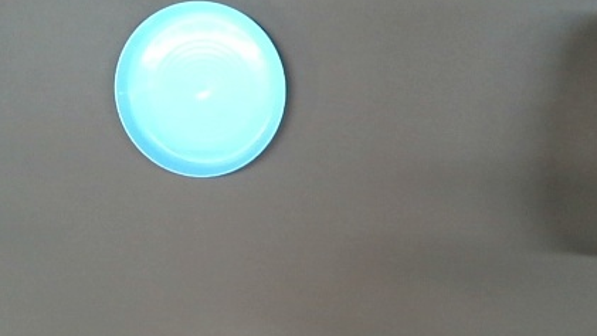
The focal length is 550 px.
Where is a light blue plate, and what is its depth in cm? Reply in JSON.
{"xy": [200, 91], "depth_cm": 59.7}
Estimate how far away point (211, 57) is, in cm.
58.9
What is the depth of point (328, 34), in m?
0.58
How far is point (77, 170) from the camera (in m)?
0.63
